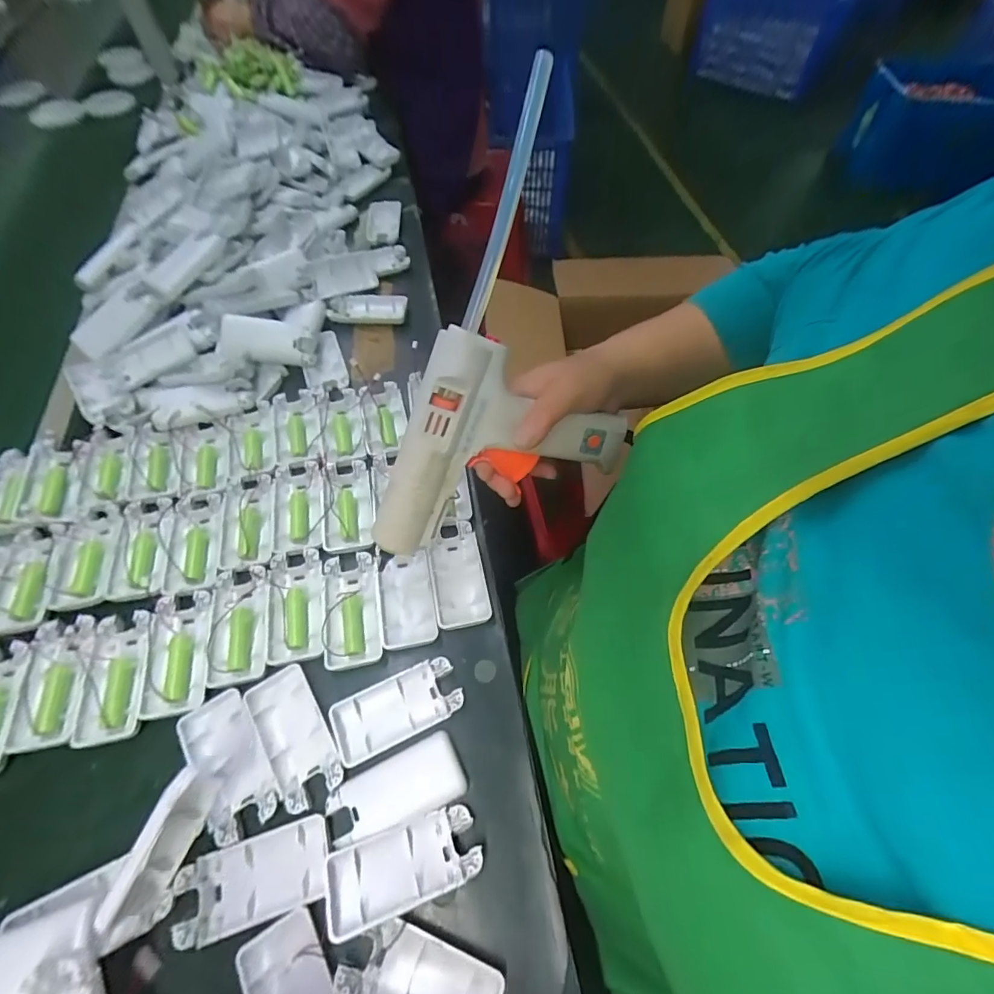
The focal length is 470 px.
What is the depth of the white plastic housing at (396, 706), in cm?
36.1
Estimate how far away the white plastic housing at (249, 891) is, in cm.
30.9
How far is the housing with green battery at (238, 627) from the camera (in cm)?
38.8
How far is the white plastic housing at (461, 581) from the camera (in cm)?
41.5
